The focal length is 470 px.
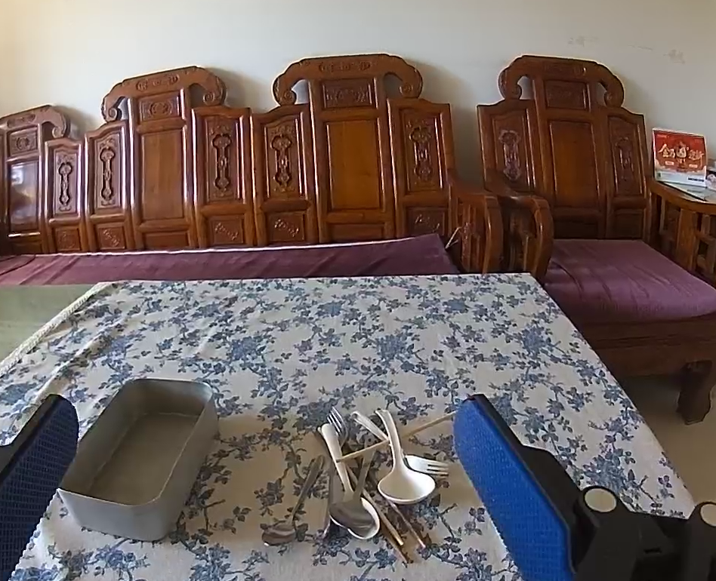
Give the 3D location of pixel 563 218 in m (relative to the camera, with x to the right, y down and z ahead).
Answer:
(0.752, -0.246, 1.554)

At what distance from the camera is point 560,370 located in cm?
63.2

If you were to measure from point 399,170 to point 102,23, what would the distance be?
4.365ft

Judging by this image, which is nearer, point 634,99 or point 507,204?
point 507,204

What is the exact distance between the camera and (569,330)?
0.74m

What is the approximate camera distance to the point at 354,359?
689 millimetres

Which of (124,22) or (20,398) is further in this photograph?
(124,22)

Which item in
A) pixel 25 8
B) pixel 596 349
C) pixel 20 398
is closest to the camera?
pixel 20 398

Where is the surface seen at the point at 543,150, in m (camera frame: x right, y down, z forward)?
(0.681, -0.482, 1.524)

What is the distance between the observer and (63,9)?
1403 millimetres

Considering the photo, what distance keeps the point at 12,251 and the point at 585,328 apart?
2.19 meters

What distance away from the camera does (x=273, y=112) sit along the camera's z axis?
1549mm

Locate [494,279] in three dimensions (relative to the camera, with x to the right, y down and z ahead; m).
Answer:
(0.291, -0.021, 0.959)

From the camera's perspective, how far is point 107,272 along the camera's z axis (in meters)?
1.40

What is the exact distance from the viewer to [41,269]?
4.713 ft

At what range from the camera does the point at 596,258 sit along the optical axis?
4.278 ft

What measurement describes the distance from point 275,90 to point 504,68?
33.32 inches

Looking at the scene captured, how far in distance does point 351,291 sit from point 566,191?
1.05m

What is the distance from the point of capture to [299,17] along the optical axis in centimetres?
146.3

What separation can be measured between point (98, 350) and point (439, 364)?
55.6 cm

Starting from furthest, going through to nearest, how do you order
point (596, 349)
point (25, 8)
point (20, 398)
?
point (25, 8) → point (596, 349) → point (20, 398)

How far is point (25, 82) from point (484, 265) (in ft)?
6.52

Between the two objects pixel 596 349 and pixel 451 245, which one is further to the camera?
pixel 451 245
